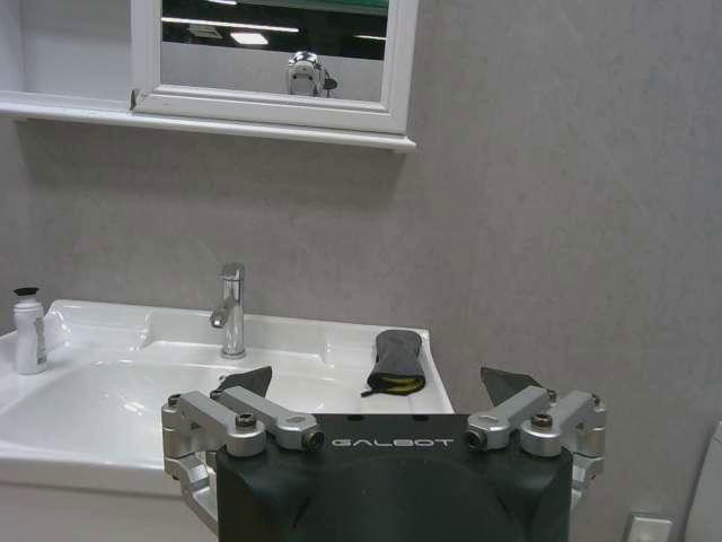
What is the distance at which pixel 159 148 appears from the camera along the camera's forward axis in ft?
2.816

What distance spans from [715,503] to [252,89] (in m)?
1.282

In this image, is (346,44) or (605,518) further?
(605,518)

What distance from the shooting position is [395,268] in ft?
2.989

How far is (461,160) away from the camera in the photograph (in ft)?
2.830

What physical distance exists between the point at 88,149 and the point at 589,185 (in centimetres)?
99.8

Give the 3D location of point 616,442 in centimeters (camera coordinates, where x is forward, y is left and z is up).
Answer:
(98.5, -59.1, -38.1)

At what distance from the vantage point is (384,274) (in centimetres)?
91.4

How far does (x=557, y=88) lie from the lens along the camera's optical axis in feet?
2.725

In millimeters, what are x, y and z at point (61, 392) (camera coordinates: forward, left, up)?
(725, 493, -197)

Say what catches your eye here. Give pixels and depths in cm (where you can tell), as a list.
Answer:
- tap [230, 311]
- towel [397, 360]: 80.7 cm

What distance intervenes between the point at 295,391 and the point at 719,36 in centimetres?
102.9

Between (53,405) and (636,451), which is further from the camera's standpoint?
(636,451)

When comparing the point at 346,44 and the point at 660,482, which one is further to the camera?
the point at 660,482

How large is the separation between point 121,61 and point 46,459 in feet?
2.313

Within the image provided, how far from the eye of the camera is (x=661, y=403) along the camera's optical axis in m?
0.964

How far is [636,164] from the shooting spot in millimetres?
859

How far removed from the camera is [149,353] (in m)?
0.864
